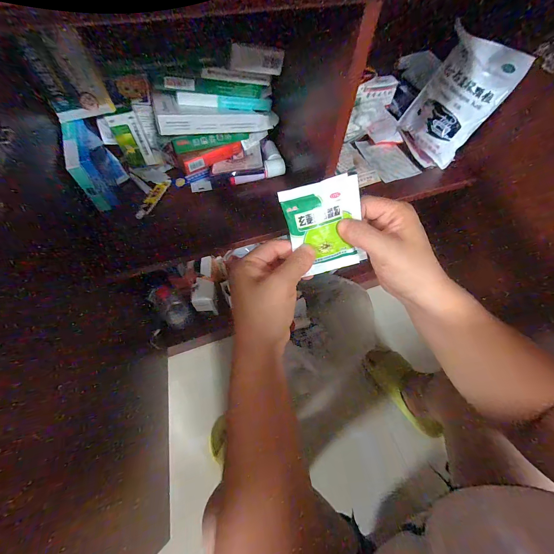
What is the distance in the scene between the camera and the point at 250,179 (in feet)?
1.835

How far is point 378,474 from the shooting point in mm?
716

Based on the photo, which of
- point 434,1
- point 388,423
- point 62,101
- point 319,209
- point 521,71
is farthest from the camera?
point 388,423

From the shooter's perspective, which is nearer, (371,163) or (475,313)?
(475,313)

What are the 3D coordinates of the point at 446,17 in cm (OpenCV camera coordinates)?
(34.2, -52.2, 55.3)

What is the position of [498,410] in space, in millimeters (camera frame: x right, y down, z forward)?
(228, 137, 284)

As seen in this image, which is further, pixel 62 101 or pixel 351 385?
pixel 351 385

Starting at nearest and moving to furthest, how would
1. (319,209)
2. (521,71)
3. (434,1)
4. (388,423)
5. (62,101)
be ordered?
(319,209), (62,101), (521,71), (434,1), (388,423)

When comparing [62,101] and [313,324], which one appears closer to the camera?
[62,101]

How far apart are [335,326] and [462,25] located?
72.7 cm

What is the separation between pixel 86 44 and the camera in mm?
418

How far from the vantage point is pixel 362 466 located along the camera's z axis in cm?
73.7

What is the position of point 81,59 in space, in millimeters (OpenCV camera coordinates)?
(-303, -339, 428)

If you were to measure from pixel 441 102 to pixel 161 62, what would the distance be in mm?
561

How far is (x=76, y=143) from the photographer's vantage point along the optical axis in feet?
1.509

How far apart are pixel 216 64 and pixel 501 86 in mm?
535

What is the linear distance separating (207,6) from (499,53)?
20.66 inches

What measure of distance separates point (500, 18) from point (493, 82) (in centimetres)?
9.6

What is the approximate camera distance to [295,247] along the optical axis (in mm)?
252

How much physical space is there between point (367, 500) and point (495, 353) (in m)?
0.655

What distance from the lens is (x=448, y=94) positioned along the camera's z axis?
578 mm

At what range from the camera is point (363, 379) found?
0.799 meters

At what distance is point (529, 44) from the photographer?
47.1 centimetres
